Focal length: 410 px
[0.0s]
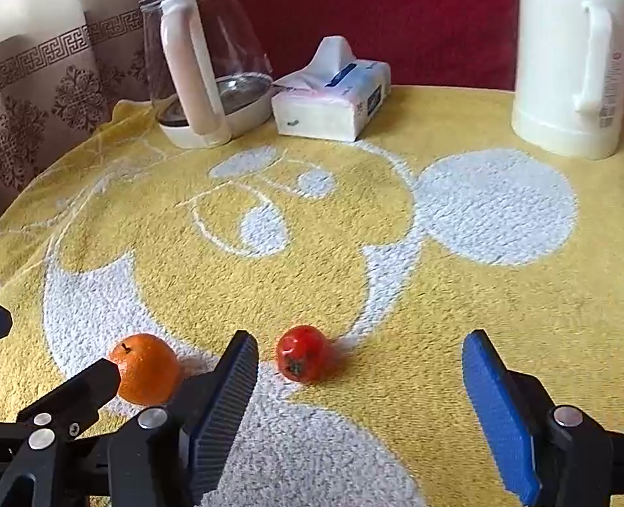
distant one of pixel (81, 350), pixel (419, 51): pixel (419, 51)
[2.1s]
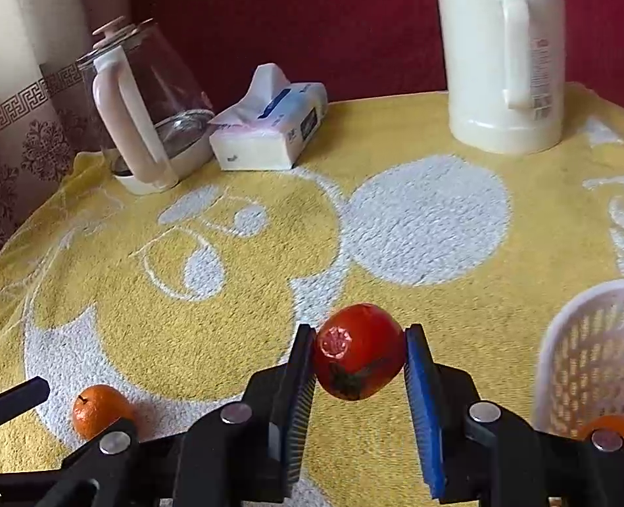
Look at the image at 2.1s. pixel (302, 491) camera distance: 17.3 centimeters
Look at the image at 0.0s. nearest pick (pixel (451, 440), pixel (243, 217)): pixel (451, 440)
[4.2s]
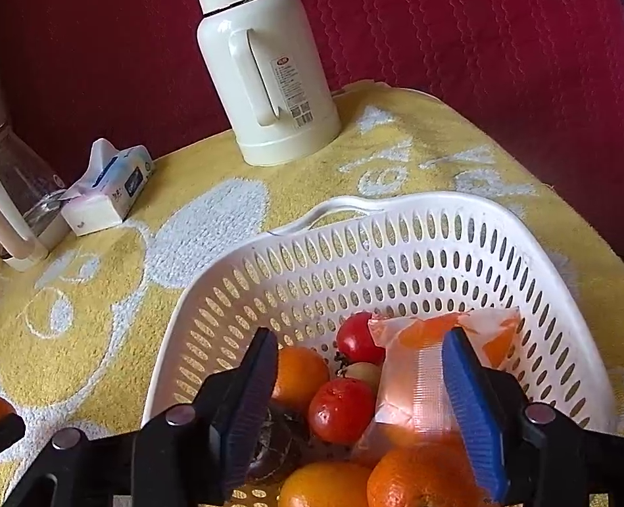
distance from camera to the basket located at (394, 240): 20.4 centimeters
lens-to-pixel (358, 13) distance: 79.3 centimeters
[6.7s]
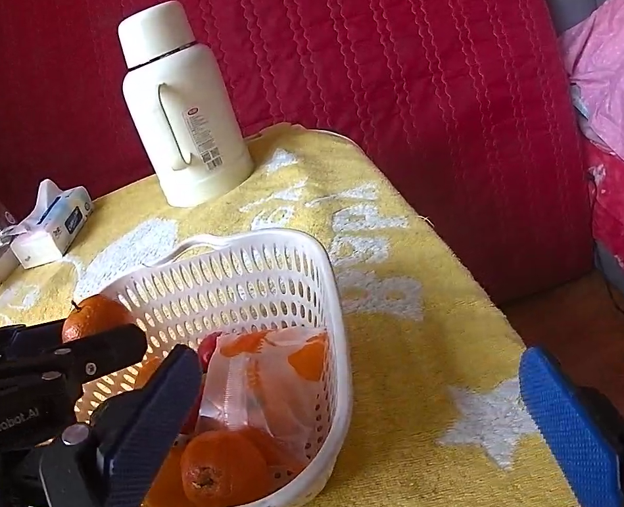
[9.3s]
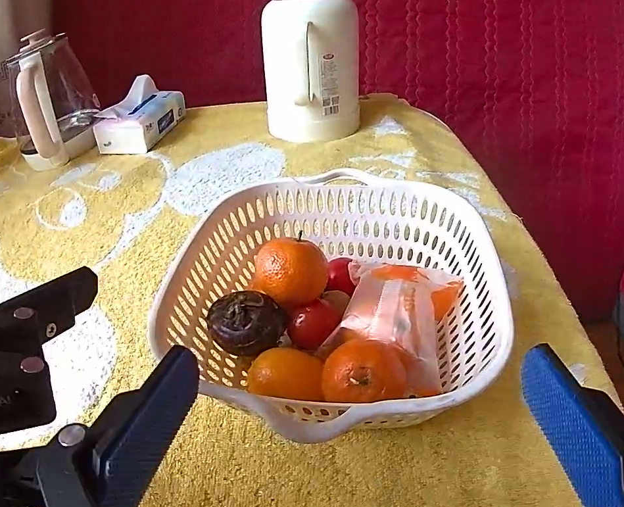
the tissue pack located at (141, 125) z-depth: 48.4 centimeters
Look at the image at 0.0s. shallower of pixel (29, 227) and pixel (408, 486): pixel (408, 486)
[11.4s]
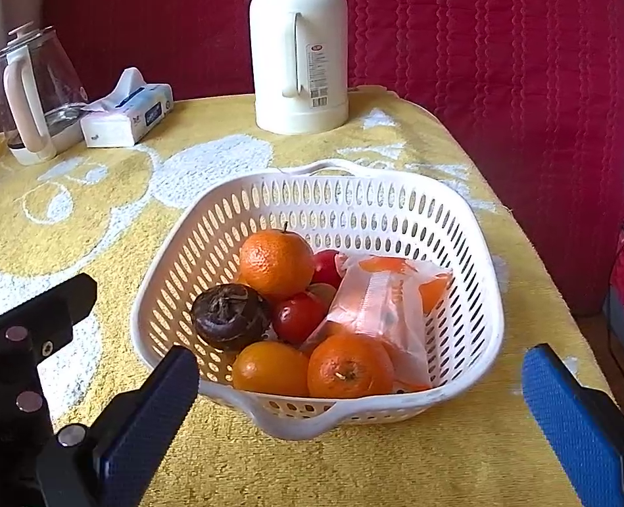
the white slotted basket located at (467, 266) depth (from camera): 20.1 centimeters
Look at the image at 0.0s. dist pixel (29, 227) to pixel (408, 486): 43.0 centimeters
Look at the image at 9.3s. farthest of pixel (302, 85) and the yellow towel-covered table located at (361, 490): pixel (302, 85)
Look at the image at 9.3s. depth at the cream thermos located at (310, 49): 42.2 centimeters
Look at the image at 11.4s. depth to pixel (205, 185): 39.3 centimeters
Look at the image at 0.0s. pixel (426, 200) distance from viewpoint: 29.2 centimeters
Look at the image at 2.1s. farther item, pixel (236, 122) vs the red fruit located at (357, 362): pixel (236, 122)
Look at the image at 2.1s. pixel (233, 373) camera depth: 23.8 centimeters
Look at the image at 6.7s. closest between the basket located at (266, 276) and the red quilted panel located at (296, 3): the basket
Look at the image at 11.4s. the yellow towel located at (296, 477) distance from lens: 17.3 centimeters
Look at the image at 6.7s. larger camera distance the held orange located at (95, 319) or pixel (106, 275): pixel (106, 275)
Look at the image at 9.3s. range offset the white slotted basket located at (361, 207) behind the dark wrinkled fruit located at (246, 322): 6.6 centimeters
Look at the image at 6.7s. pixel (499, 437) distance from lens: 16.6 centimeters
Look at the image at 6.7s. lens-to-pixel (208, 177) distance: 46.6 centimeters
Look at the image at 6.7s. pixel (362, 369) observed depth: 22.7 centimeters
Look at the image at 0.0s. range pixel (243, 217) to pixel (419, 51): 68.4 centimeters
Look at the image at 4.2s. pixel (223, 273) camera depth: 20.6 centimeters
